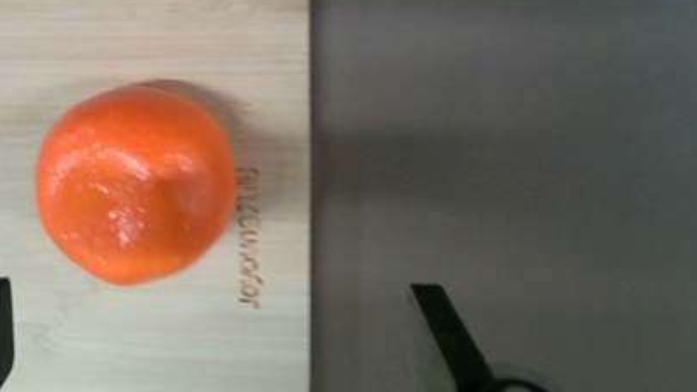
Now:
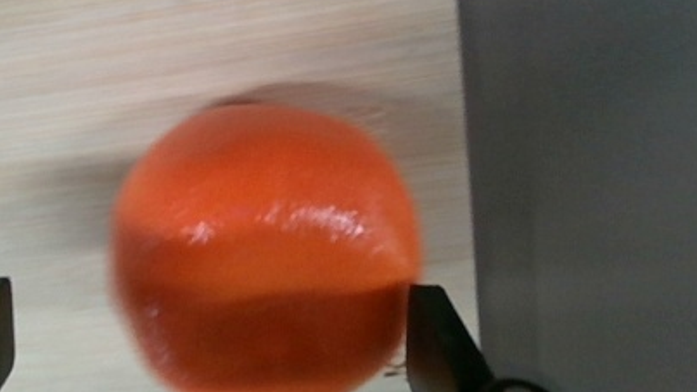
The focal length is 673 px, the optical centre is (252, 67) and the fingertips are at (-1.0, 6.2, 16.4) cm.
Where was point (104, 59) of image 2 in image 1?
[75, 43]
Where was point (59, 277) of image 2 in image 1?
[21, 190]
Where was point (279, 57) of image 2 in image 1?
[188, 59]
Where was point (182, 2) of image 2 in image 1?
[130, 13]
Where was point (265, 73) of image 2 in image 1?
[178, 68]
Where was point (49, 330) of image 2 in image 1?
[9, 230]
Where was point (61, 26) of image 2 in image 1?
[50, 17]
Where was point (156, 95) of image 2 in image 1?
[105, 72]
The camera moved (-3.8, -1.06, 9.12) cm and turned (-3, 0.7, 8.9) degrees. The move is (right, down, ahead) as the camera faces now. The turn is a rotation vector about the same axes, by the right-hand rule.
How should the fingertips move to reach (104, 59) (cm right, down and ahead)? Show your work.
Same point in image 1: (75, 43)
Lens distortion: small
Without the rotation = (75, 43) rotated by (3, -0.7, -8.9) degrees = (61, 36)
Parallax in x = 61 - 104 = -43 px
Pixels from centre = 61 - 252 = -191 px
Depth = (focal length * move right - pixels from centre * move ahead) / parallax = (673 * (-3.8) - (-191) * 9.12) / (-43) = (-2557.4 - (-1741.92)) / (-43) = -815.48 / (-43) = 19.0 cm
Right of the camera = (x - centre x) * depth / focal length = (104 - 252) * 19.0 / 673 = -4.2 cm
Down from the camera = (y - centre y) * depth / focal length = (59 - 67) * 19.0 / 673 = -0.2 cm
From the fingertips = (right, down, depth) - fingertips = (-4.2, -0.2, 19.0) - (-1.0, 6.2, 16.4) = (-3.2, -6.4, 2.6) cm
If I closed now, would that point be between the fingertips? no
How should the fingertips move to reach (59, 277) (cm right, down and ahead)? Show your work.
Same point in image 1: (21, 190)
Lens distortion: small
Without the rotation = (21, 190) rotated by (3, -0.7, -8.9) degrees = (33, 189)
Parallax in y = 189 - 277 = -88 px
Pixels from centre = 189 - 67 = 122 px
Depth = (focal length * move down - pixels from centre * move ahead) / parallax = (673 * (-1.06) - 122 * 9.12) / (-88) = (-713.38 - 1112.64) / (-88) = -1826.02 / (-88) = 20.8 cm
Right of the camera = (x - centre x) * depth / focal length = (59 - 252) * 20.8 / 673 = -6.0 cm
Down from the camera = (y - centre y) * depth / focal length = (277 - 67) * 20.8 / 673 = 6.5 cm
From the fingertips = (right, down, depth) - fingertips = (-6.0, 6.5, 20.8) - (-1.0, 6.2, 16.4) = (-5.0, 0.3, 4.4) cm
If I closed now, would that point be between the fingertips? no
